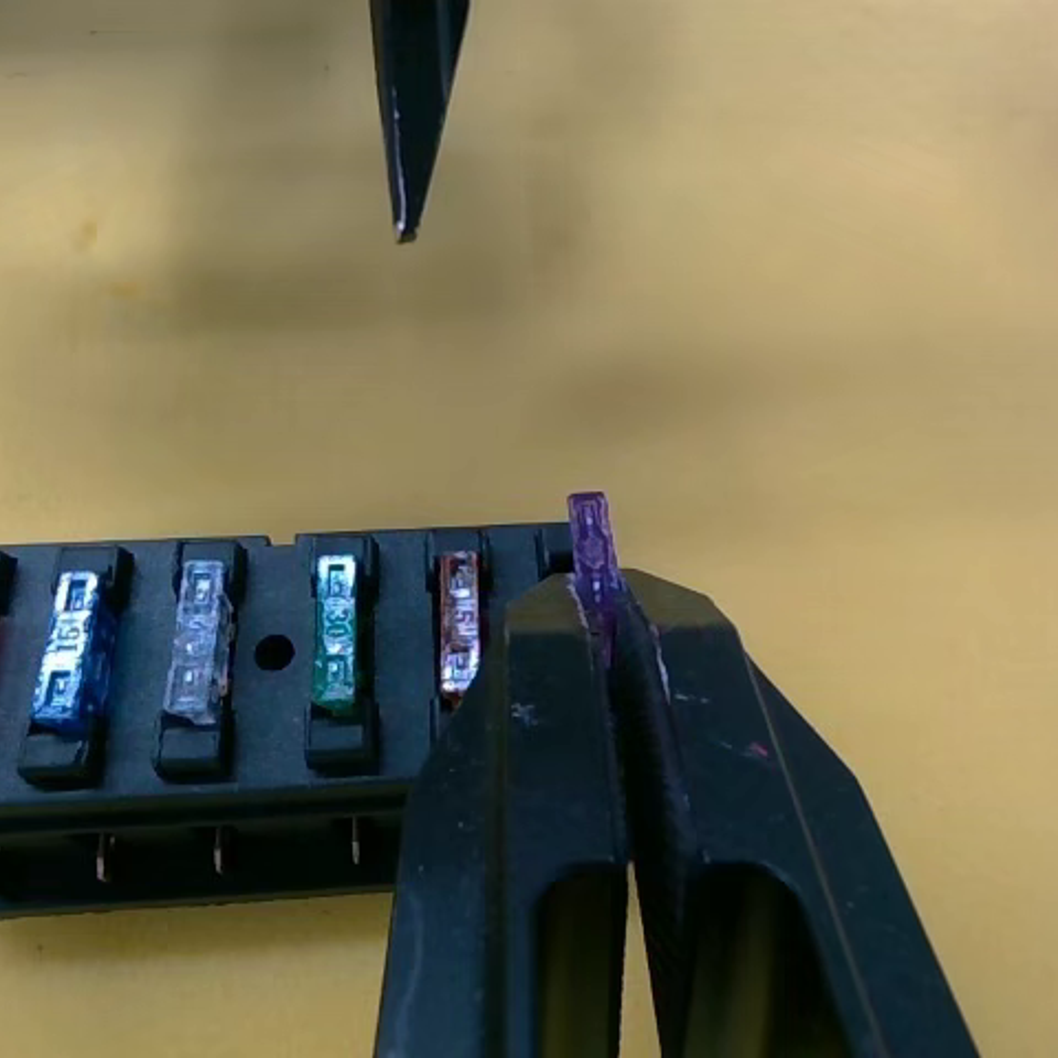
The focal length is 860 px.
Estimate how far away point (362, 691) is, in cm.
10.9
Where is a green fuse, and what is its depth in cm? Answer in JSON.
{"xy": [336, 571], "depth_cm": 11.5}
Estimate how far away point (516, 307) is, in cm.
17.1
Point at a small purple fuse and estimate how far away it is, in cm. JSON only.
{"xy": [596, 560], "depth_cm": 9.8}
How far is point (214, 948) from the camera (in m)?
0.117
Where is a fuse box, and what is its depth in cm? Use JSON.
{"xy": [135, 721], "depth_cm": 11.0}
